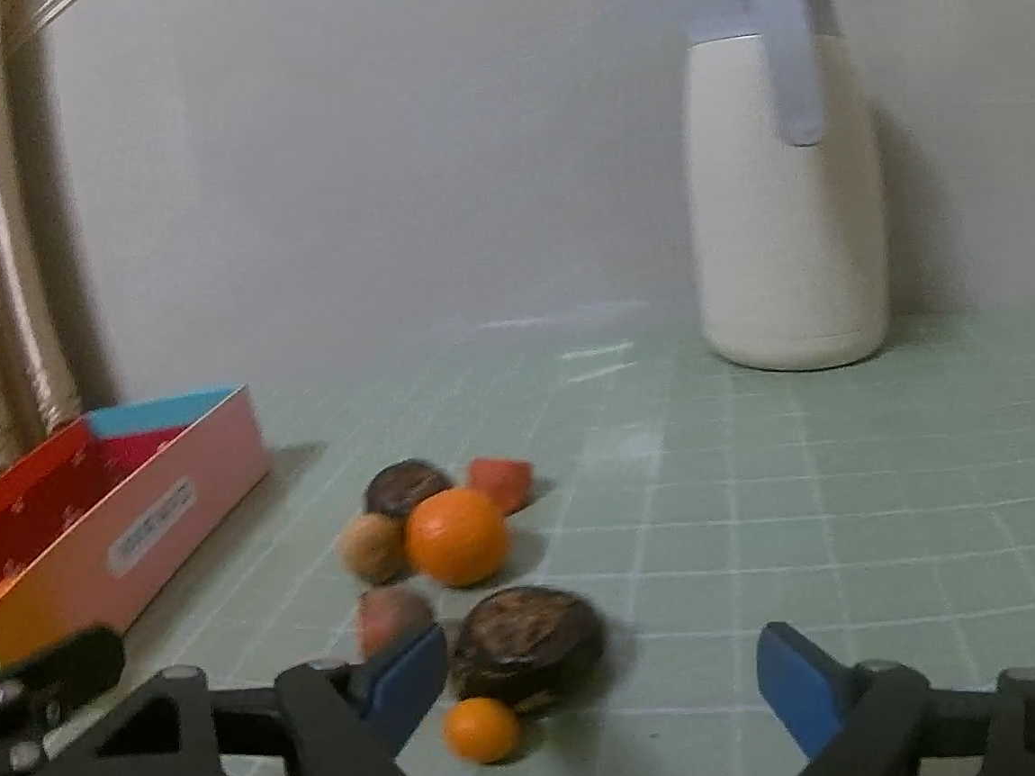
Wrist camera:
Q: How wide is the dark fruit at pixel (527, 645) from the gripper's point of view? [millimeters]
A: Maybe 42 millimeters.
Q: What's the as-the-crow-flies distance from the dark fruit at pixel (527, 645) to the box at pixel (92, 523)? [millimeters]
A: Looks like 213 millimeters.
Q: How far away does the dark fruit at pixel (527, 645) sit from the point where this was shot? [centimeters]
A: Roughly 18.2 centimeters.
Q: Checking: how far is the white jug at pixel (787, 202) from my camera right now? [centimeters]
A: About 35.0 centimeters from the camera.
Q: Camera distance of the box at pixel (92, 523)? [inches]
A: Its depth is about 9.2 inches.
